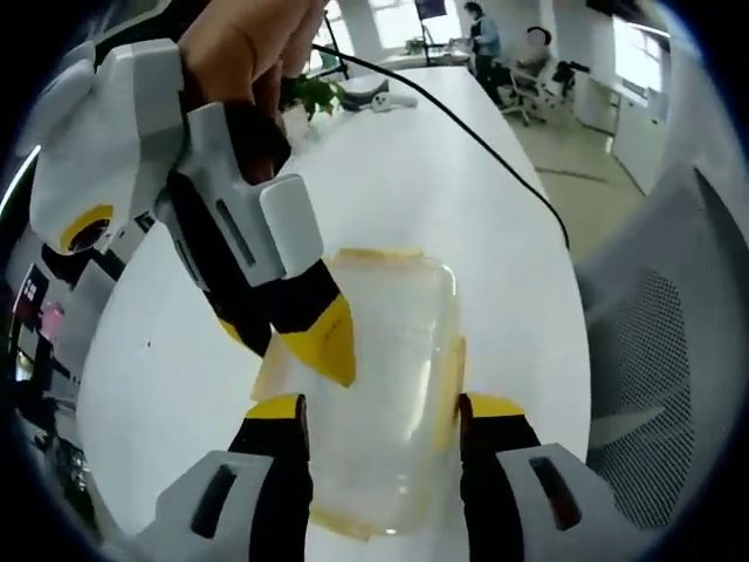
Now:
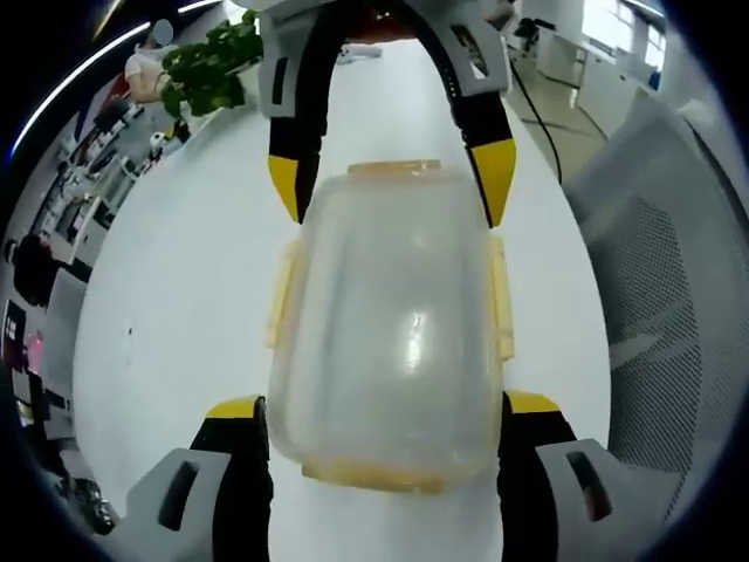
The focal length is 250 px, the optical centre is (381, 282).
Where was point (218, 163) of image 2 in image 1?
hidden
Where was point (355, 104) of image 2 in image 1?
[381, 163]
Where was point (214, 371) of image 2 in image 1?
[216, 404]
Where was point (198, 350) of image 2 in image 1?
[205, 382]
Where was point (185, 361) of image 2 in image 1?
[193, 387]
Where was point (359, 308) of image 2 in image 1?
hidden
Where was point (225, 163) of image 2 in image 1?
hidden
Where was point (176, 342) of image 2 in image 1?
[187, 368]
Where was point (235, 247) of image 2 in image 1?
hidden
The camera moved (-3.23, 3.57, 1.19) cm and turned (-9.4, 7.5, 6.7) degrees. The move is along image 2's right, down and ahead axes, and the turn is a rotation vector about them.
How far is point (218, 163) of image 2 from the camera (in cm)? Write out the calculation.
In image 1: hidden, so can't triangulate
Depth by eye ~ 34.4 cm
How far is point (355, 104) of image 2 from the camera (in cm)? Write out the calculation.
In image 1: (381, 163)
Lens distortion: too large to triangulate
Depth by eye ~ 33.5 cm
